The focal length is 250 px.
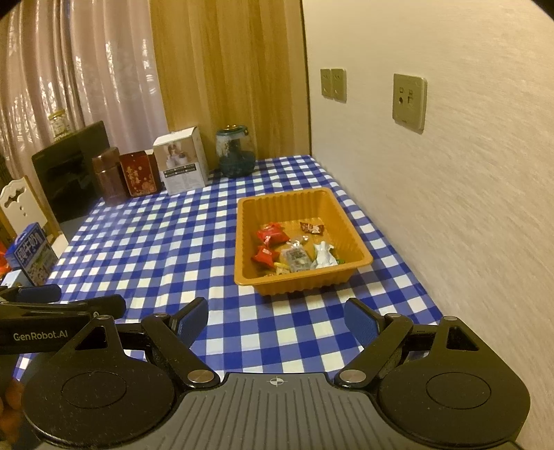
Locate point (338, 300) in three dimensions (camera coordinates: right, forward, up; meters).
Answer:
(0.104, 0.407, -0.101)

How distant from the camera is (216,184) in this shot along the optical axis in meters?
0.82

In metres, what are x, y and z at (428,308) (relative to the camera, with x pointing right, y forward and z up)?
(0.253, 0.364, -0.115)

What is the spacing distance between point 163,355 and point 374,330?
0.08 meters

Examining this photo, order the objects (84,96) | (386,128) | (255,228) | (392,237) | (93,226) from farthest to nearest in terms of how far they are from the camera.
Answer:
(84,96) → (93,226) → (255,228) → (392,237) → (386,128)

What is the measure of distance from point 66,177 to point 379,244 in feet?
4.06

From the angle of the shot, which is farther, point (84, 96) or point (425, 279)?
point (84, 96)

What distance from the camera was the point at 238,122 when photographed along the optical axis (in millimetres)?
836

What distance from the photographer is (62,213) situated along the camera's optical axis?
94.6 centimetres

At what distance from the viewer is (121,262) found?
1.783 ft

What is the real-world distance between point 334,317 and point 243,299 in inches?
6.07

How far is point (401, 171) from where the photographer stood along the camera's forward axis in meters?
0.42

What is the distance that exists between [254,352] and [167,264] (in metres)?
0.29

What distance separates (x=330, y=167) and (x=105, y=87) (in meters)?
1.60

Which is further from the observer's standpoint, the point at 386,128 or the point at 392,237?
the point at 392,237

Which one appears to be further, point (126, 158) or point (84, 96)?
point (84, 96)

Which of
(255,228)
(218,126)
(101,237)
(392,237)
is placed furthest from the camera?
(218,126)

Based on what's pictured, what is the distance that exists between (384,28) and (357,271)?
460mm

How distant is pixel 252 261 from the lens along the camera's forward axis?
46.4 cm

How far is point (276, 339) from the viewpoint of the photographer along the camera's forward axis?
14.21 inches

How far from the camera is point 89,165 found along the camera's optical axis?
85.9 centimetres

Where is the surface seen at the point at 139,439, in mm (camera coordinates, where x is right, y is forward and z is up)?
(-26, 33, -38)

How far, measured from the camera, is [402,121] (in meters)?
0.37
